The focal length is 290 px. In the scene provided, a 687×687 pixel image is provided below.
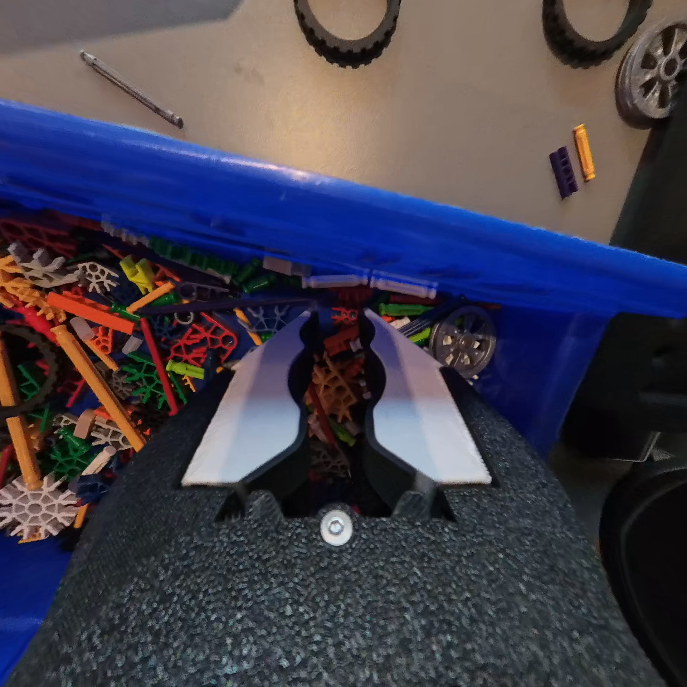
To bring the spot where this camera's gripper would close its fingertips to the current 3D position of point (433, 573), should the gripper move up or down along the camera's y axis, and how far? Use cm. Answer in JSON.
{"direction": "down", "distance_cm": 5.2}

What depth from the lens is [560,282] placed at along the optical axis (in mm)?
73

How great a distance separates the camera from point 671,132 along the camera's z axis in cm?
13.4

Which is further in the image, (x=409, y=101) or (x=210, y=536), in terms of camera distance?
(x=409, y=101)

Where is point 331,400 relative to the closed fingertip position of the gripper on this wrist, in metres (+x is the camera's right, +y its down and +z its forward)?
(-0.007, 0.046, 0.002)

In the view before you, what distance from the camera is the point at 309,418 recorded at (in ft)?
0.525

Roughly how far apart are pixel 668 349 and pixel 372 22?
0.212 metres

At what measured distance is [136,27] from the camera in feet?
0.385

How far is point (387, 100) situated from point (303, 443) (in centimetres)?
15.2

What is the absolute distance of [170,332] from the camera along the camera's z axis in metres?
0.145

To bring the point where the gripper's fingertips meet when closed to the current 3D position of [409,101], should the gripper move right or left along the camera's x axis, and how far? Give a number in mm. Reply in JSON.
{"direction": "right", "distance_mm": 30}

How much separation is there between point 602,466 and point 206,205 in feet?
0.911

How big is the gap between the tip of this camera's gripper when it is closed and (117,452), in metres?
0.147

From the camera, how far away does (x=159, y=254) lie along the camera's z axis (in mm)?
125

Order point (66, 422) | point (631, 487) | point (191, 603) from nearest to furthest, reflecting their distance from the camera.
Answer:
point (191, 603)
point (631, 487)
point (66, 422)

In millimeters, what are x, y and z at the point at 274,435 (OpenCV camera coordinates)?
(-17, 23, 72)

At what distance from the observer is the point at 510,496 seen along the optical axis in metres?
0.060

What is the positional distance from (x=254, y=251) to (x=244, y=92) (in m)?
0.069

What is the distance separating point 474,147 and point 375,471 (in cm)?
15.4

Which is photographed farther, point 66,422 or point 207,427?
point 66,422

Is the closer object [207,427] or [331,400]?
[207,427]

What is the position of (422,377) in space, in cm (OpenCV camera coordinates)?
(2.5, 1.1, 9.1)

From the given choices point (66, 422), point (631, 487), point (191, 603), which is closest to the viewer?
point (191, 603)

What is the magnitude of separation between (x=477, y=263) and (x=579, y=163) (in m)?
0.134

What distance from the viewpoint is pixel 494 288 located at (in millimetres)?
105

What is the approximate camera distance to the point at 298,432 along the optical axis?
73 millimetres

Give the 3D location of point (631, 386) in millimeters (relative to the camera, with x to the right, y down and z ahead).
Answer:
(155, 23, 155)
